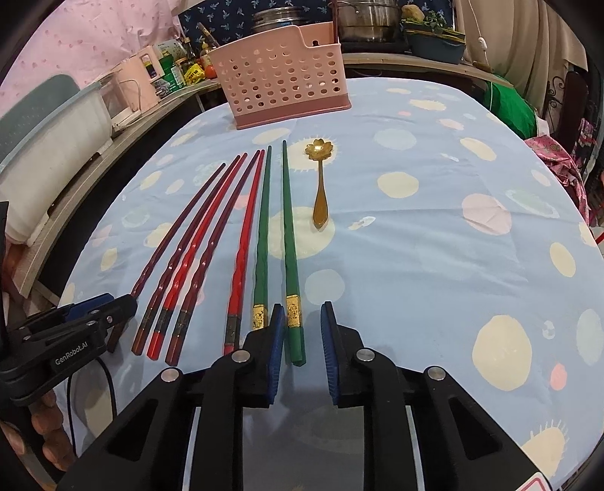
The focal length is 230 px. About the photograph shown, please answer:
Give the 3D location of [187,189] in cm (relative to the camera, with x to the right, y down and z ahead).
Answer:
(-13.9, -7.7, 24.9)

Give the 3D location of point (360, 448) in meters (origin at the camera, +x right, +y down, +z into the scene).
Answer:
(0.028, 0.094, 0.082)

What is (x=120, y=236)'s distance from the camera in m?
0.233

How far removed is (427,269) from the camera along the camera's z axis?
0.130 m

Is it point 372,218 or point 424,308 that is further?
point 372,218

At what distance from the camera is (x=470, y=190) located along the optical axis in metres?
0.158

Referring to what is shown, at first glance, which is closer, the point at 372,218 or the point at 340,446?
the point at 340,446

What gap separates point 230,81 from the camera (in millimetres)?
264

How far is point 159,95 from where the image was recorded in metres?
0.602

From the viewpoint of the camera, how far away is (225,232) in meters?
0.187

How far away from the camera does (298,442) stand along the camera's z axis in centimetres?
8.9

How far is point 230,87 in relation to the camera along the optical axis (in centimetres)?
27.4

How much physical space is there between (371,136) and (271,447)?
28.9 centimetres

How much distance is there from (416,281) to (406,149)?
151 millimetres

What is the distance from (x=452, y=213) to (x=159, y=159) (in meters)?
0.456

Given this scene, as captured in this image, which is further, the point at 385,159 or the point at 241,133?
the point at 241,133

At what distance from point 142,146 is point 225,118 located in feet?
1.205
